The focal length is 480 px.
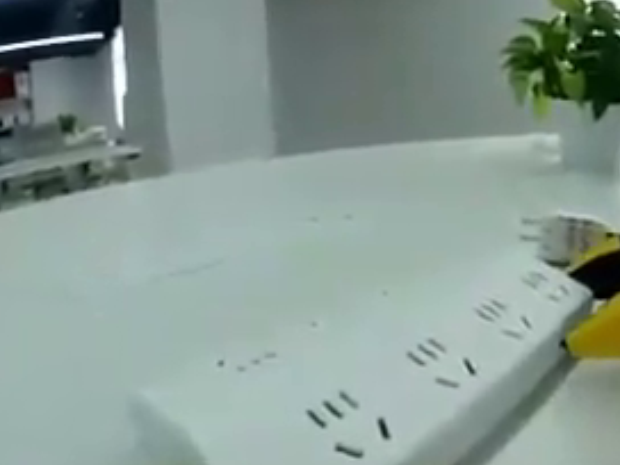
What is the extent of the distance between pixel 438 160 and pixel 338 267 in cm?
58.8

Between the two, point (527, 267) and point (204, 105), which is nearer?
point (527, 267)

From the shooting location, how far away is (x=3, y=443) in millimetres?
139

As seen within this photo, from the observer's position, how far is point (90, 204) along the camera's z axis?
61.1 centimetres

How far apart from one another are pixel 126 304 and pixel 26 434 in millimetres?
126

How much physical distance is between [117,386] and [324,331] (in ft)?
0.312

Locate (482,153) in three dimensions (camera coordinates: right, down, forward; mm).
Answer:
(355, -166, 946)

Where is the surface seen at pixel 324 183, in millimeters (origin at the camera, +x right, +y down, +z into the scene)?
(20, -65, 642)

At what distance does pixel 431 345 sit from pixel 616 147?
81.6 centimetres

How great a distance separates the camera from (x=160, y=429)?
0.401 ft

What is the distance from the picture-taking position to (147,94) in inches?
115.91

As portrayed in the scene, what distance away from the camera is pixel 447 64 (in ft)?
8.327

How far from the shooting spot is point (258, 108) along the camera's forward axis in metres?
3.193

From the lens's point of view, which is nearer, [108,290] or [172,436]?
[172,436]

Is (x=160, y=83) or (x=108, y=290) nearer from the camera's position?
(x=108, y=290)

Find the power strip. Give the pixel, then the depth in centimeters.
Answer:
(388, 406), 12.6 centimeters

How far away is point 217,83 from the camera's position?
299.6cm

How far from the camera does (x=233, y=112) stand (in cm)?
309.6
